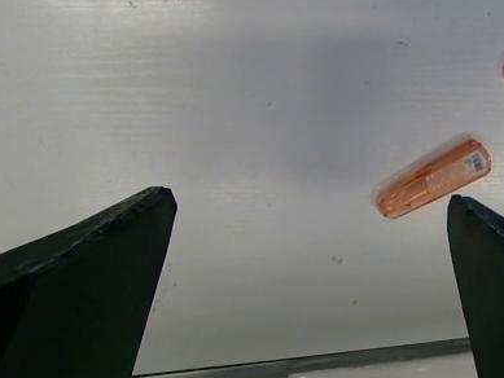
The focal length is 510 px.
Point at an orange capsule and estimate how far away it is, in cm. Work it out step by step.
Location: (459, 163)
Edge pixels: (376, 204), (485, 150)
Size in pixels = √((485 - 376)² + (204 - 150)²) = 122 px
Actual size ≈ 8.5 cm
Depth = focal length · actual size / size in pixels = 510 · 8.5 / 122 = 35.5 cm
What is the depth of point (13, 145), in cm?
30.6
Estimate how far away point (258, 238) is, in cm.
35.4
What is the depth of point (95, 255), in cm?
10.3
